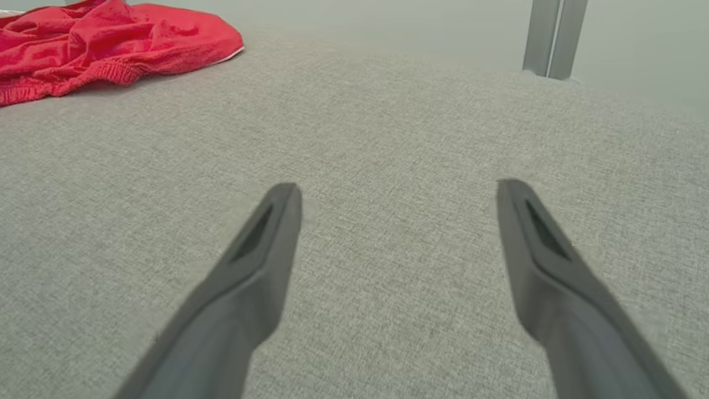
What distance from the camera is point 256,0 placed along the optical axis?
951 mm

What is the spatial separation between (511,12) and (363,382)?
2.087 feet

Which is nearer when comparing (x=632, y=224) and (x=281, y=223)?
(x=281, y=223)

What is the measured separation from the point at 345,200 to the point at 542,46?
546mm

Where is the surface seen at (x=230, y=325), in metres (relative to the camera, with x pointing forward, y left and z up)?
(0.078, 0.019, -0.019)

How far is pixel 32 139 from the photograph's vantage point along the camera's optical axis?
14.35 inches

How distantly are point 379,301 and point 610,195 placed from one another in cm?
15.0

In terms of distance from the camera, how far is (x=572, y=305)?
0.246ft

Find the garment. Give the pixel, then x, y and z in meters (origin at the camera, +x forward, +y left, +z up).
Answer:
[63,50], at (0.445, 0.264, 0.135)

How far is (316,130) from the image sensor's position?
13.54 inches

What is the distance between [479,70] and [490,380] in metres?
0.314

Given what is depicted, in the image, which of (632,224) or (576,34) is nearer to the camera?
(632,224)

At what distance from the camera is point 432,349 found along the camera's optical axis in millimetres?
210

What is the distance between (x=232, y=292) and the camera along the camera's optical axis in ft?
0.269

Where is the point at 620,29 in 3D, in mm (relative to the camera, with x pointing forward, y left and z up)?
(621, -357, 227)

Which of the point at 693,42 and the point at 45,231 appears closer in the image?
the point at 45,231

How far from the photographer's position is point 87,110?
1.288 ft

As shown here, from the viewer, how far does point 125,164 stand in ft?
1.079
